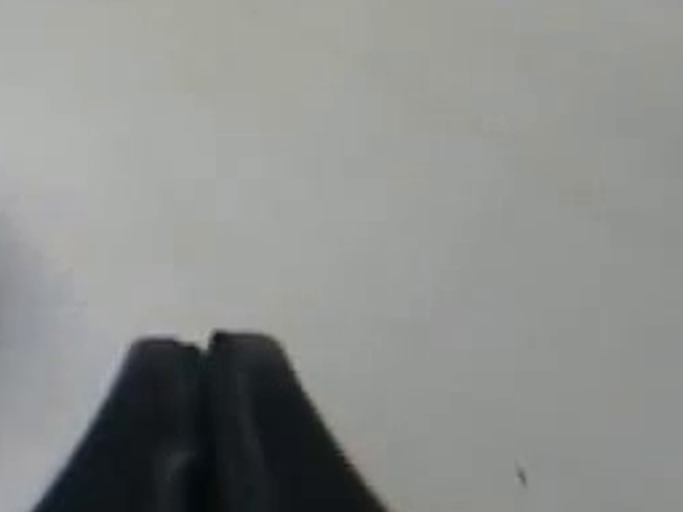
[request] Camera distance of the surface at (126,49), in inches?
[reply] 14.4 in.
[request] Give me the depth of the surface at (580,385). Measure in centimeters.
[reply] 30.4 cm.
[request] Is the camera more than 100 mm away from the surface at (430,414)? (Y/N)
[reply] Y.
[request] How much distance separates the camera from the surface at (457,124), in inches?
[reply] 13.5 in.
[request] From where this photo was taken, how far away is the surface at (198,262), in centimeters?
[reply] 32.8 cm.
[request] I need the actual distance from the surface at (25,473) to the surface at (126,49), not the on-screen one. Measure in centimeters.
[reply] 12.5 cm.
